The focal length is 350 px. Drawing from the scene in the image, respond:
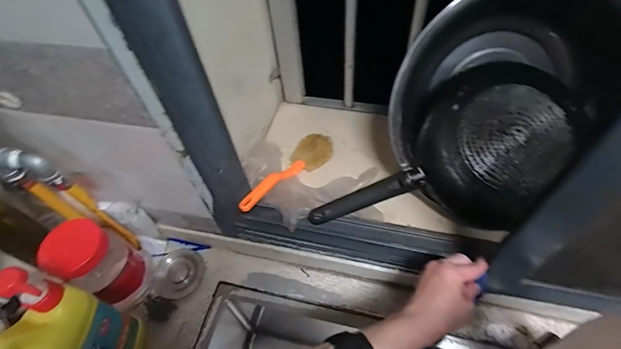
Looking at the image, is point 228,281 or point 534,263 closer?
point 534,263

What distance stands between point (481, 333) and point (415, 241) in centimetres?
15.9

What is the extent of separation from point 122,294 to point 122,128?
25.0cm

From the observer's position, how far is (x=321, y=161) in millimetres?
655

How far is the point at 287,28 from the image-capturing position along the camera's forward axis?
64.3 centimetres

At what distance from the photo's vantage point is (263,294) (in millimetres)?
571

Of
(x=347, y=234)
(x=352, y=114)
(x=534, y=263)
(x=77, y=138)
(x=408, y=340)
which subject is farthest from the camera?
(x=352, y=114)

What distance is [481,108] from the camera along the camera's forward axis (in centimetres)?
49.6

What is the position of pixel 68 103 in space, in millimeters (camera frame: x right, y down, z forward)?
(-261, -77, 375)

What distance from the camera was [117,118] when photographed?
0.373 metres

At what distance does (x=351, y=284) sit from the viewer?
565 mm

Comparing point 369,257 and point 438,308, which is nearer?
point 438,308

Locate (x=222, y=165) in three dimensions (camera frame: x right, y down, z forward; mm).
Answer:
(-125, -13, 489)

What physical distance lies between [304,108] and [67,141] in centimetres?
44.0

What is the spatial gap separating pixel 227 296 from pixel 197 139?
27.8 centimetres

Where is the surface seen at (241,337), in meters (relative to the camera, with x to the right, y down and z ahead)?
(-0.140, 0.328, 0.699)

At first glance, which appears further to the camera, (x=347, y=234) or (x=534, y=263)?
(x=347, y=234)

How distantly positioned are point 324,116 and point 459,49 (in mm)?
292

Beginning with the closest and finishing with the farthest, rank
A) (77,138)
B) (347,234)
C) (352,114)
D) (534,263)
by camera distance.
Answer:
(534,263) → (77,138) → (347,234) → (352,114)

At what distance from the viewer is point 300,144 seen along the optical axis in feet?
2.207

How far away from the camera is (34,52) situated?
12.65 inches

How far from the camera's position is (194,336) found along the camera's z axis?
540 mm

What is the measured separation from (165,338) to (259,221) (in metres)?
0.227
